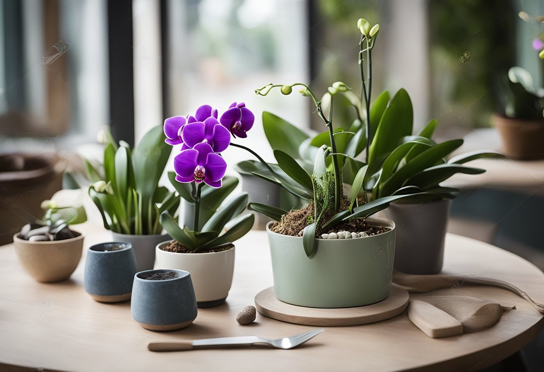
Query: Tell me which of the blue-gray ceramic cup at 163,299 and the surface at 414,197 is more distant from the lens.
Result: The surface at 414,197.
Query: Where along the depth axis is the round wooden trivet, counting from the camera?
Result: 1004 millimeters.
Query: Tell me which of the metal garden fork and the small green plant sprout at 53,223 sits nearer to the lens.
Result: The metal garden fork.
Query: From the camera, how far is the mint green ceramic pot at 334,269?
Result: 1015 millimeters.
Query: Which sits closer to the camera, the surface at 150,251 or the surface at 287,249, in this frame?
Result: The surface at 287,249.
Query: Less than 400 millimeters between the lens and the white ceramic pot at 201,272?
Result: No.
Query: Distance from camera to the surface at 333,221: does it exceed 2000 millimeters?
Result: No.
